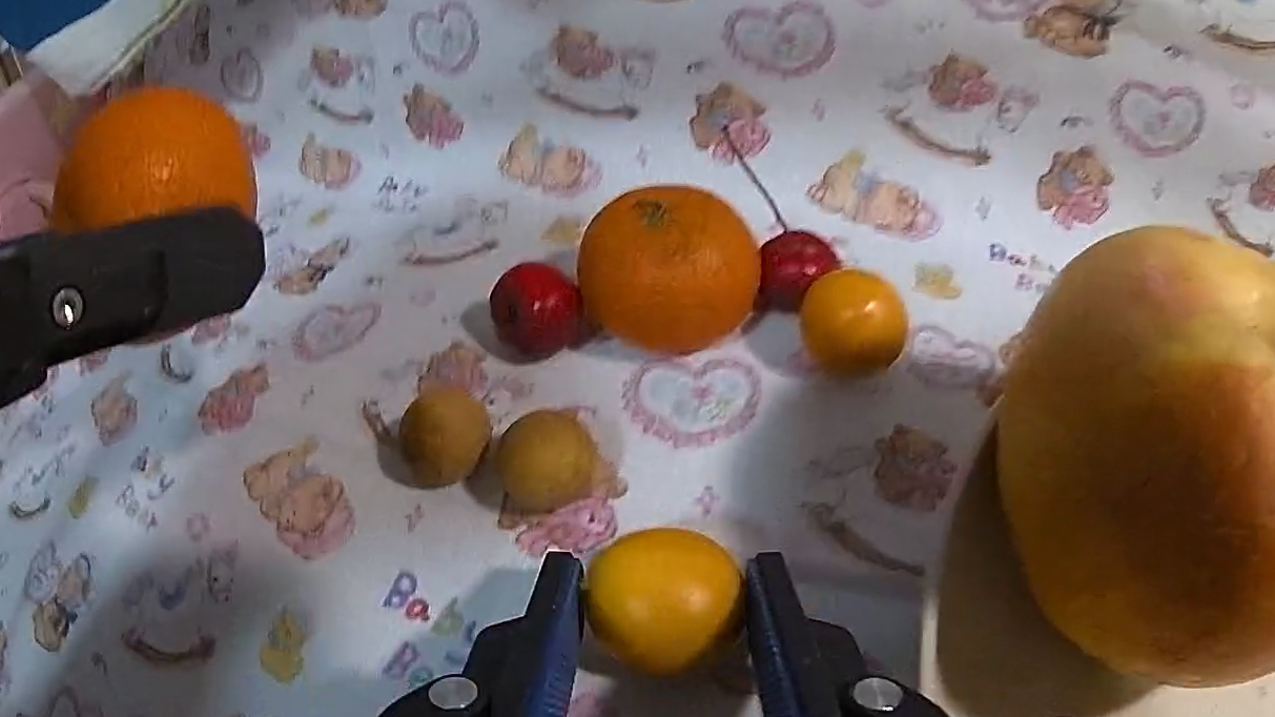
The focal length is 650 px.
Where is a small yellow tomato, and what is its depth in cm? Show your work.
Position in the image: (851, 319)
Edge pixels: (843, 269), (864, 375)
Size in pixels = √((864 − 843)² + (375 − 269)²) = 108 px
Physical size ≈ 2.8 cm
Distance = focal length × physical size ÷ size in pixels = 650 × 2.8 ÷ 108 = 16.9 cm
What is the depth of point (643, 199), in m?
0.168
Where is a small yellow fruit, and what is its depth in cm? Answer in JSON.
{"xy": [664, 594], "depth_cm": 10.8}
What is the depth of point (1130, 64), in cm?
14.3
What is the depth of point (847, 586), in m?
0.132
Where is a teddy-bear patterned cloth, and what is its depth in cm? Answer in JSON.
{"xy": [974, 53], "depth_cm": 16.5}
